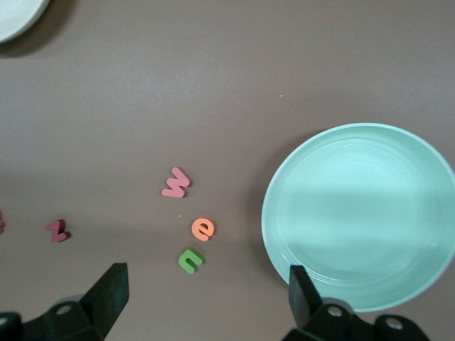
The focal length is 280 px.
> What is the remaining forward travel for the fingers to reach the blue plate near (359, 206)? (Unit: cm)
13.4 centimetres
> Is the blue plate near (359, 206) leftwards compared to the claw? (Y/N)
N
> Teleop check: in the wrist view, should I jog up or down to line up with the blue plate near (359, 206), and how far? (Unit: cm)
0.6 centimetres up
